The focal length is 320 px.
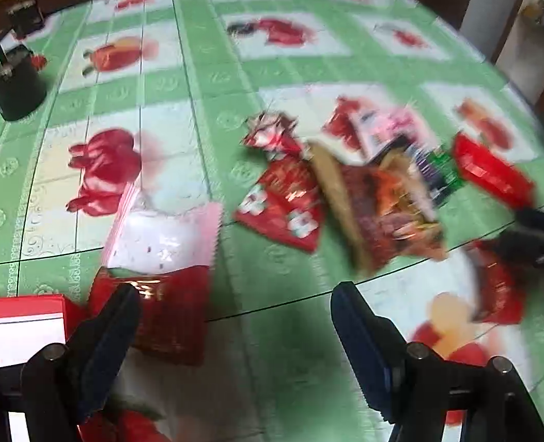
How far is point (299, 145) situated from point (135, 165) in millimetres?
122

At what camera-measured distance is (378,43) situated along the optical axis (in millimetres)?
372

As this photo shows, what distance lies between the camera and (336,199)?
17.7 centimetres

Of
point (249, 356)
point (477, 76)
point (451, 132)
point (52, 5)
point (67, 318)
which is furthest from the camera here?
point (52, 5)

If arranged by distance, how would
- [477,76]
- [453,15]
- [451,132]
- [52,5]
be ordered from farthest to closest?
[453,15]
[52,5]
[477,76]
[451,132]

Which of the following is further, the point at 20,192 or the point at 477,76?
the point at 477,76

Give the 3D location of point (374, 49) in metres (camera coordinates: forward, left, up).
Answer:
(0.359, -0.141, 0.220)

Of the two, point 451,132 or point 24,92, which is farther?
point 451,132

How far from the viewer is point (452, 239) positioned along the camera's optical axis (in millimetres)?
217

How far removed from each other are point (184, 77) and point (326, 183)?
0.196 m

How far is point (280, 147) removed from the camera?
206 millimetres

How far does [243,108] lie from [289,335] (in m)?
0.189

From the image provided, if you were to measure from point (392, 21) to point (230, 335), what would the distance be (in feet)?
1.747

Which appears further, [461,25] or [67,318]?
[461,25]

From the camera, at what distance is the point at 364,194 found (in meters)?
0.172

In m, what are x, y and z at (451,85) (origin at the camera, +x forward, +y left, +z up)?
(0.342, -0.241, 0.170)

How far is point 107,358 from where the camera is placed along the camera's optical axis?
0.251ft

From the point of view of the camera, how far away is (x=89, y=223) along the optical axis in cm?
19.1

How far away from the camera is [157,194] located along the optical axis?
0.209 meters

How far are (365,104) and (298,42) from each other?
13.1 cm

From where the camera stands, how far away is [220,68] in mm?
295

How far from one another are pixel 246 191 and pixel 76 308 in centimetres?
13.3

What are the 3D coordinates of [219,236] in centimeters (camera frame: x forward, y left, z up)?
(19.8, 3.3, -1.0)
